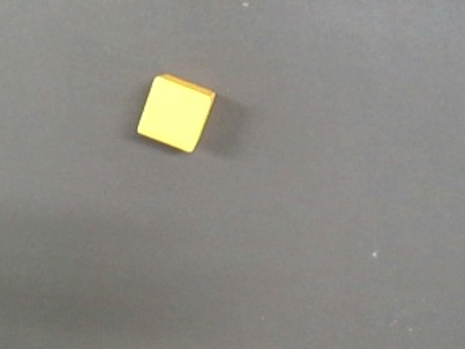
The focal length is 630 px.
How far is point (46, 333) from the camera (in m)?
0.635
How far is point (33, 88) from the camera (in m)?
0.576
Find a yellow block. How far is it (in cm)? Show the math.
Position in the image: (174, 116)
Endpoints: (164, 144), (187, 81)
Size in the image = √((187 - 164)² + (144 - 81)²) = 67 px
True size ≈ 5.5 cm
Distance = focal length · true size / size in the image = 630 · 5.5 / 67 = 51.7 cm
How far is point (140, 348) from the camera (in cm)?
63.3
